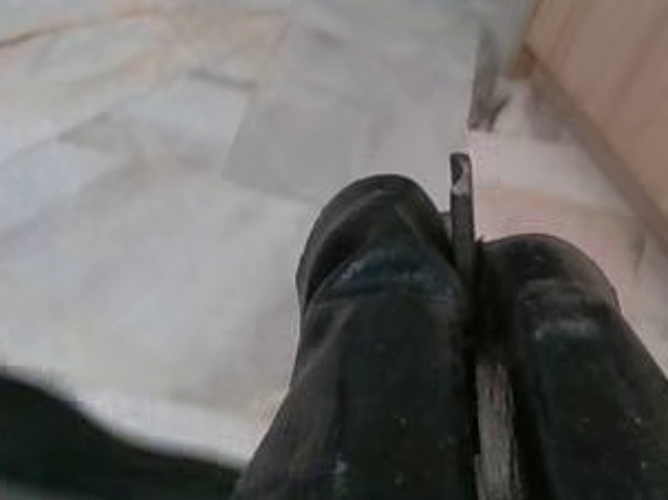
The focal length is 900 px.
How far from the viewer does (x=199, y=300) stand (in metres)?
1.09

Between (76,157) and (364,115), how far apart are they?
1.367ft

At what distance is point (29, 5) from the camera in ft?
4.51

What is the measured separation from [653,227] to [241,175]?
0.58 meters

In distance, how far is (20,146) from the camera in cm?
119.8

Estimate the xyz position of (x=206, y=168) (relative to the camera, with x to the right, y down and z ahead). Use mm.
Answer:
(-170, -110, 1224)

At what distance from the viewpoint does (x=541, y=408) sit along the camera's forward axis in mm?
63

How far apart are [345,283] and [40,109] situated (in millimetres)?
1248

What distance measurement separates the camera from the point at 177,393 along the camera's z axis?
3.315 feet

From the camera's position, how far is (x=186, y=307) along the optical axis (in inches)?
42.56

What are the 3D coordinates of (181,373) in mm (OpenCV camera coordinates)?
(-168, 138, 1027)

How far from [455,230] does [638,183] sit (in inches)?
47.92

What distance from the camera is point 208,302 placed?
1.09 m

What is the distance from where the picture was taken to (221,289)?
3.628 ft

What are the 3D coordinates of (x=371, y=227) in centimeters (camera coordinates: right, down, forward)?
(0.4, -0.2, 8.7)

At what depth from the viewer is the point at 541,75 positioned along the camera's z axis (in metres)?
1.38
